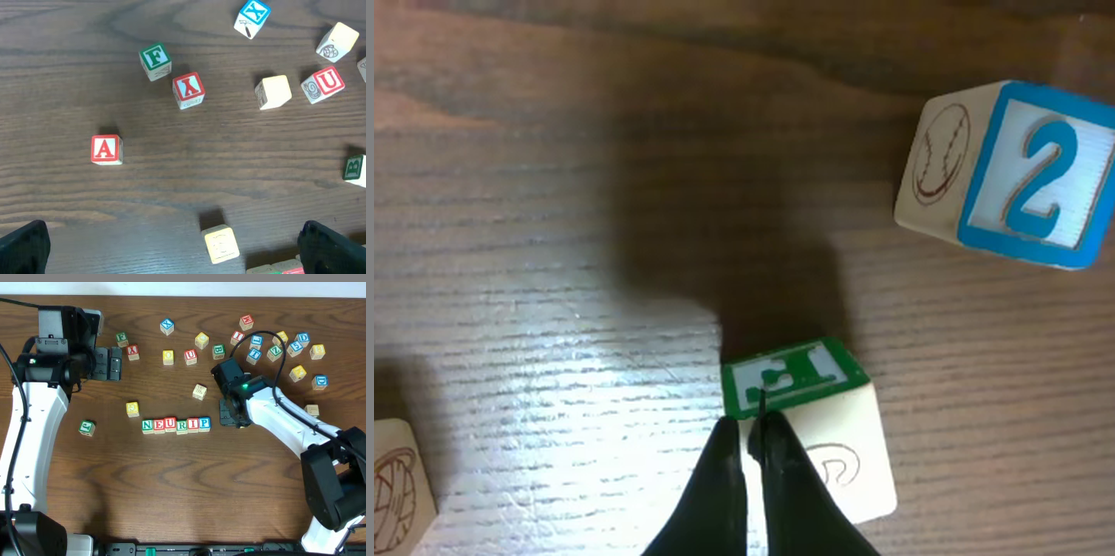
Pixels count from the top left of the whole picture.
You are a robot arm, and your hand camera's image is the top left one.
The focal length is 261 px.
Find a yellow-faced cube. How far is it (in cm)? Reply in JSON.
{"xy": [221, 244], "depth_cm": 27.1}
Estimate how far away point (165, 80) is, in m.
0.339
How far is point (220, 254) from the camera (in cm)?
26.9
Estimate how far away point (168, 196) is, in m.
0.310
